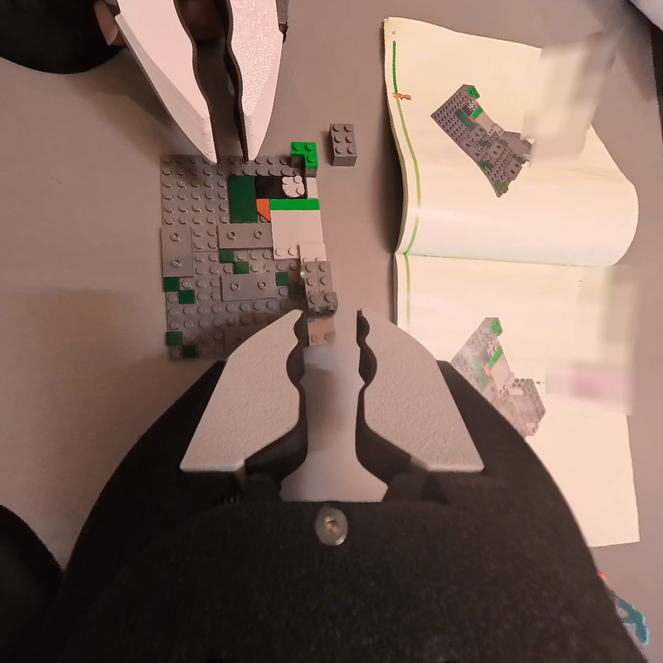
| the open instruction booklet at (502, 233) distance from lens | 187 millimetres |
| spatial distance the grey baseplate at (193, 201) to the open instruction booklet at (502, 233) | 202 millimetres |
| the dark green tile at (243, 199) distance to camera | 176 millimetres |
